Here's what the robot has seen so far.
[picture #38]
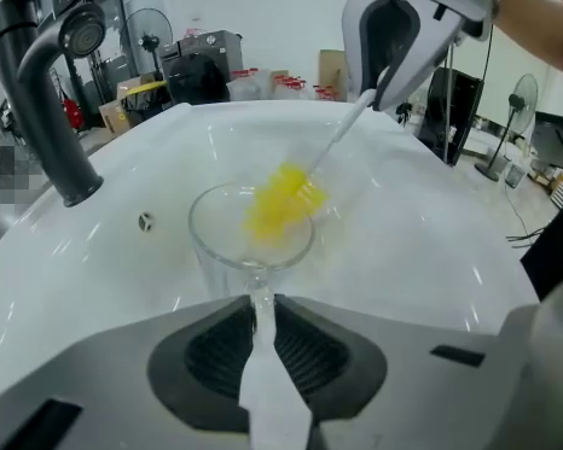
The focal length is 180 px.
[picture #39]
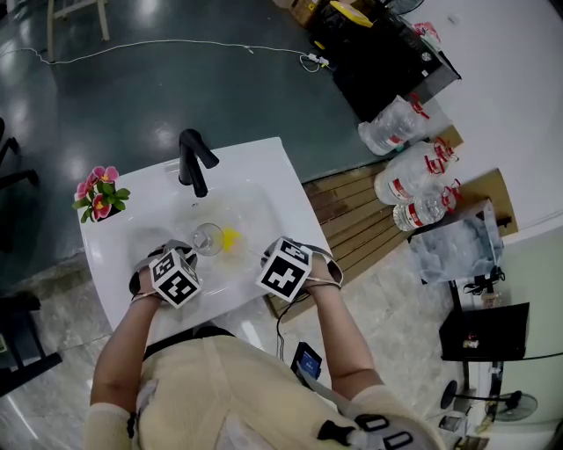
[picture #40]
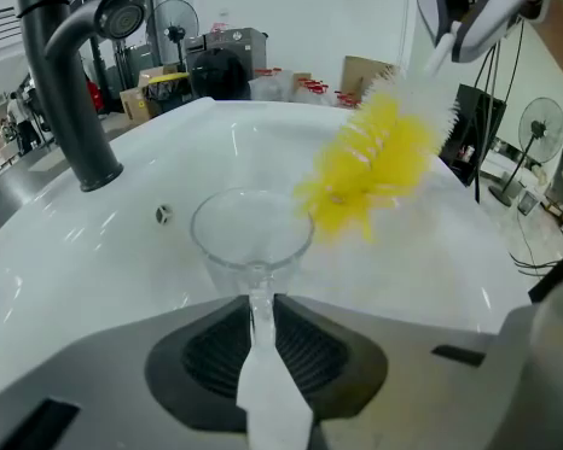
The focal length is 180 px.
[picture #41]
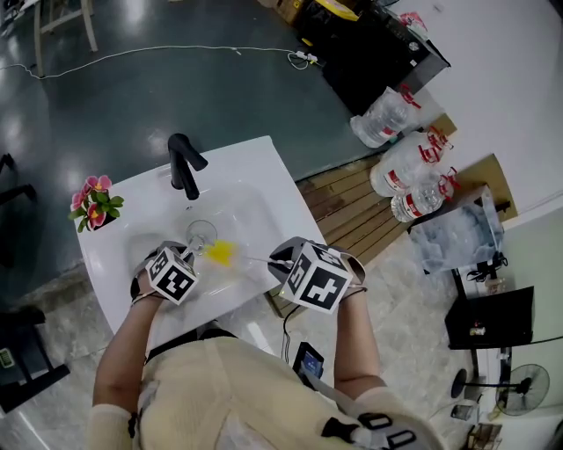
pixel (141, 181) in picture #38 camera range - 5.6 in.
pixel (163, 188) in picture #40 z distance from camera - 5.6 in.
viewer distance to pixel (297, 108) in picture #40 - 11.6 in.
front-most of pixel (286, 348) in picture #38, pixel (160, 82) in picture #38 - Pixel (286, 348) in picture #38.
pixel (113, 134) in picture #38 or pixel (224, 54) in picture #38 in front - Pixel (224, 54) in picture #38.
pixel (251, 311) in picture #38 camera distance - 4.2 in.
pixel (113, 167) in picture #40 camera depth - 4.6 in.
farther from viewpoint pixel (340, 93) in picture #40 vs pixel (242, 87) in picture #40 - Pixel (340, 93) in picture #40.
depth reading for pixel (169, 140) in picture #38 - 7.6 in.
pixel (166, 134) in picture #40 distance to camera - 7.3 in.
